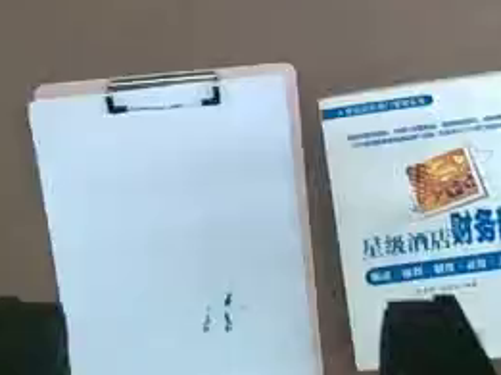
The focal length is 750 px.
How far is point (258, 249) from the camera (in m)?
0.64
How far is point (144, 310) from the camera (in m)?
0.65
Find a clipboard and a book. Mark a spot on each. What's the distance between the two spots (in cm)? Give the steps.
Clipboard: at (169, 172), depth ≈ 63.0 cm
Book: at (430, 162), depth ≈ 61.4 cm
Difference across the image ≈ 21.8 cm
Depth difference = 63.0 − 61.4 = 1.6 cm
Straight-line distance = √(difference across the image² + depth difference²) = √(21.8² + 1.6²) = 21.9 cm
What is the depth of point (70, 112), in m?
0.63
